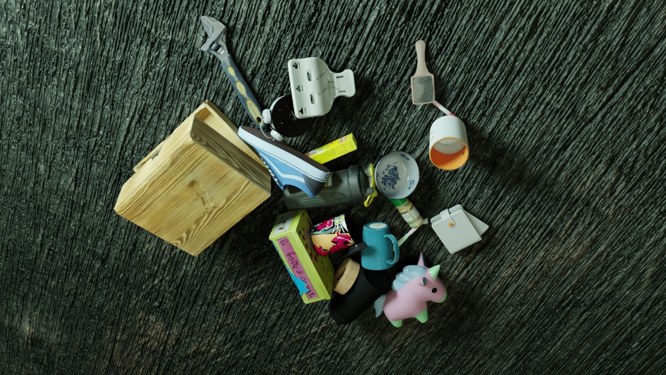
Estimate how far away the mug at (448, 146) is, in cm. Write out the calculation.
Edges: (448, 115), (448, 170)
Physical span parallel to the image plane ≈ 12.2 cm
Apparent span = 170 - 115 = 55 px
Focal length ≈ 480 px
Depth = focal length · physical span / apparent span = 480 · 12.2 / 55 = 106.5 cm
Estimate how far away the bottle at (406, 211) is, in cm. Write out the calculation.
Edges: (395, 199), (417, 228)
Physical span parallel to the image plane ≈ 9.0 cm
Apparent span = √((417 - 395)² + (228 - 199)²) = 36 px
Depth = focal length · physical span / apparent span = 480 · 9.0 / 36 = 120.0 cm
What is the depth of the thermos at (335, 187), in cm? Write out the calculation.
Edges: (282, 191), (374, 185)
Physical span parallel to the image plane ≈ 21.9 cm
Apparent span = √((374 - 282)² + (191 - 185)²) = 92 px
Depth = focal length · physical span / apparent span = 480 · 21.9 / 92 = 114.3 cm
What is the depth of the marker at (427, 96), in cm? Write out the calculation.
Edges: (412, 101), (456, 116)
Physical span parallel to the image plane ≈ 10.5 cm
Apparent span = √((456 - 412)² + (116 - 101)²) = 46 px
Depth = focal length · physical span / apparent span = 480 · 10.5 / 46 = 109.6 cm
